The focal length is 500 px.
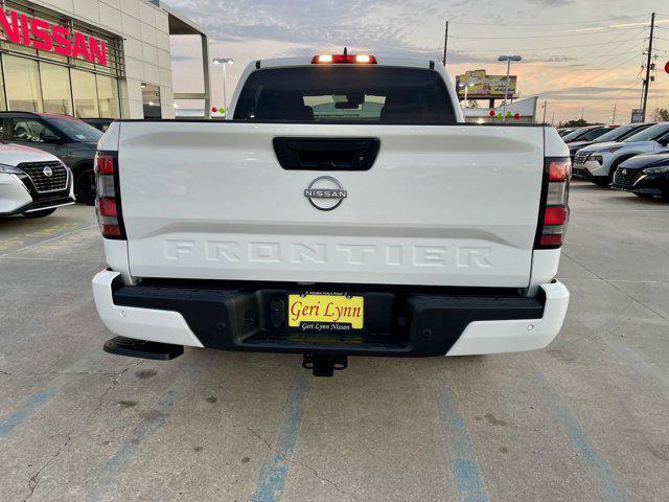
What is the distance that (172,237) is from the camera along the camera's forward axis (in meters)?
2.41

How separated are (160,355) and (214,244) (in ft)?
2.16

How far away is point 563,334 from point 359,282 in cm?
242

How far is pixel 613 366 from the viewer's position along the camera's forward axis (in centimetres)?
345

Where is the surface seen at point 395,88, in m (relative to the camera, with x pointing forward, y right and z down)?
(3.85, 0.47, -1.26)

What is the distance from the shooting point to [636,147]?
514 inches

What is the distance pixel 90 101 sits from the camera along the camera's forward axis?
894 inches

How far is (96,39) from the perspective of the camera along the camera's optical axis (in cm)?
2295

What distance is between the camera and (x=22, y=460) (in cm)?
238

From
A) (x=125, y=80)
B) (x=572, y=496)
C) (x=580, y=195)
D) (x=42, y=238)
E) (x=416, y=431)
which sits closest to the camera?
(x=572, y=496)

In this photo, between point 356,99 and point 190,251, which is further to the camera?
point 356,99

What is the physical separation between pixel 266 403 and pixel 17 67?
19787mm

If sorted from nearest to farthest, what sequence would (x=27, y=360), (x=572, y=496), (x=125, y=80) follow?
(x=572, y=496) < (x=27, y=360) < (x=125, y=80)

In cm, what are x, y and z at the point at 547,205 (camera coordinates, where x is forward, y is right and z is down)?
(227, 97, -21)

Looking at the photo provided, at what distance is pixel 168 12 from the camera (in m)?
31.0

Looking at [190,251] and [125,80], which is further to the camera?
[125,80]

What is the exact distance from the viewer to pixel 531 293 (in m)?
2.39

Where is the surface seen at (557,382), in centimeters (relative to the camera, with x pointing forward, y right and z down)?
(324, 145, 85)

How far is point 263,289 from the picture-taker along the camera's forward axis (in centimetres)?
243

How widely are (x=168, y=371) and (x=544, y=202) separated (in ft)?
8.30

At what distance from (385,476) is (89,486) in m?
1.33

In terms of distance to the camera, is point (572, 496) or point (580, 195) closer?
point (572, 496)

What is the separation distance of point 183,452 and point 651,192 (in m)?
11.6
